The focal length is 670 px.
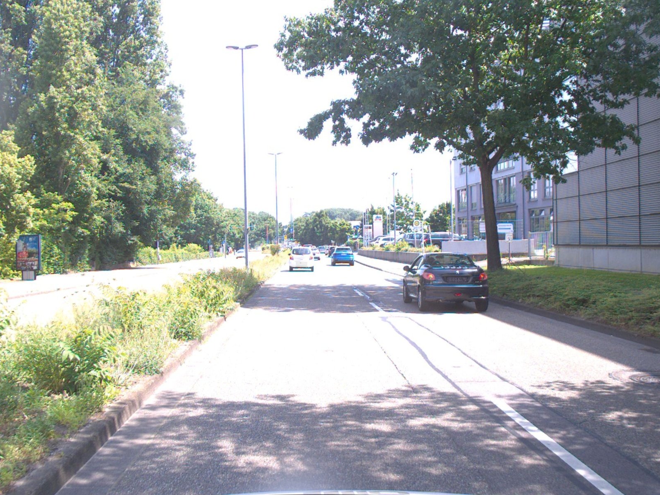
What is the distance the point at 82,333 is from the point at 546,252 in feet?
109

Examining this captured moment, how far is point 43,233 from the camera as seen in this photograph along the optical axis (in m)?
40.4

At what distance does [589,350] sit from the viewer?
1007 cm

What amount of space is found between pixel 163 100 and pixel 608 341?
5449 centimetres

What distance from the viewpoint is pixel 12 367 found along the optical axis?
264 inches

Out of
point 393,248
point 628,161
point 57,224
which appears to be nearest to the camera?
point 628,161

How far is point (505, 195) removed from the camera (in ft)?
220

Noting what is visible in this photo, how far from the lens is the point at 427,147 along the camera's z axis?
27.1 m

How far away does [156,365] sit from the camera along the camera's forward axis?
734 centimetres

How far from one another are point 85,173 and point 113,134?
15.3 ft

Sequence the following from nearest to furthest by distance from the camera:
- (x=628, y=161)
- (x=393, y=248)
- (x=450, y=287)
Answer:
(x=450, y=287) → (x=628, y=161) → (x=393, y=248)

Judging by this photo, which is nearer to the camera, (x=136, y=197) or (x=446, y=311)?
(x=446, y=311)

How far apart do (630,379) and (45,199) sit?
39.2 m

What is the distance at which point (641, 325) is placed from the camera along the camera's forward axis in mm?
11284

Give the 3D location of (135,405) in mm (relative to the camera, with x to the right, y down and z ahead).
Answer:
(-1786, 1384, 6100)

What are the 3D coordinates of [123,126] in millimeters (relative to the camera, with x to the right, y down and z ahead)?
(-15836, -8846, 50686)

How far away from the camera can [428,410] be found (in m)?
6.36

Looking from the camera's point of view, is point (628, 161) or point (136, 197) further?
point (136, 197)

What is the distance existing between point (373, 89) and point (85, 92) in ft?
97.0

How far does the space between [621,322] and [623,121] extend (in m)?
13.7

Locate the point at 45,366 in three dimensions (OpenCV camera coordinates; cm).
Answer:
(-261, 104, 607)

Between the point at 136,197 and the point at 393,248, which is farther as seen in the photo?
the point at 393,248

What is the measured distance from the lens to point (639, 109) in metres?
26.0
